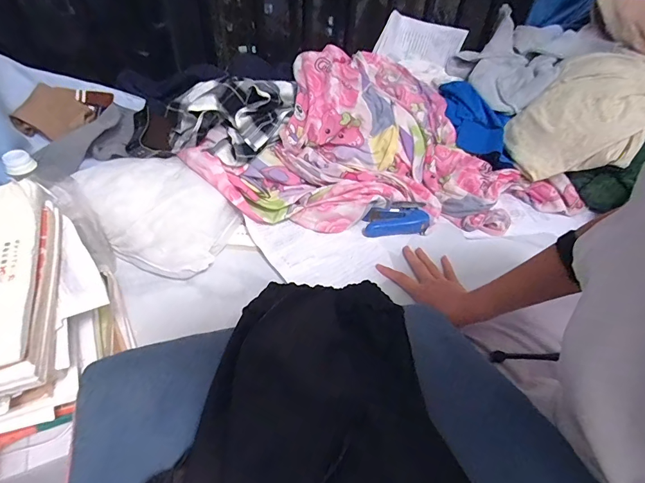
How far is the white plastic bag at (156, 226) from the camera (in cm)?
62.3
